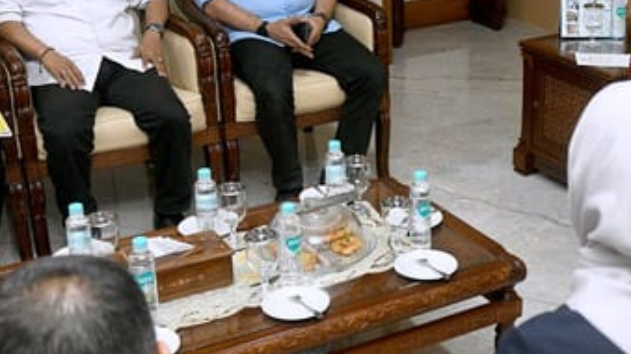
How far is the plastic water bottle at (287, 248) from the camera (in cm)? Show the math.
Edges: (286, 201), (292, 284)
Real size ≈ 20.0 cm
Size in pixels = √((292 − 286)² + (284 − 201)²) = 83 px
Focal length ≈ 1110 px
Depth = focal length × real size ÷ size in pixels = 1110 × 20.0 ÷ 83 = 267.5 cm
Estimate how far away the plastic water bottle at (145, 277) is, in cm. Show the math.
Edges: (140, 235), (151, 310)
Real size ≈ 16.9 cm
Size in pixels = √((151 − 140)² + (310 − 235)²) = 76 px
Depth = focal length × real size ÷ size in pixels = 1110 × 16.9 ÷ 76 = 246.8 cm
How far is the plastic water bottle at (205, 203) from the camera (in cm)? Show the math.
Edges: (205, 166), (205, 231)
Real size ≈ 16.7 cm
Size in pixels = 231 − 166 = 65 px
Depth = focal length × real size ÷ size in pixels = 1110 × 16.7 ÷ 65 = 285.2 cm
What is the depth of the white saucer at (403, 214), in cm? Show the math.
Edges: (384, 215), (443, 218)
Real size ≈ 15.2 cm
Size in pixels = √((443 − 384)² + (218 − 215)²) = 59 px
Depth = focal length × real size ÷ size in pixels = 1110 × 15.2 ÷ 59 = 286.0 cm
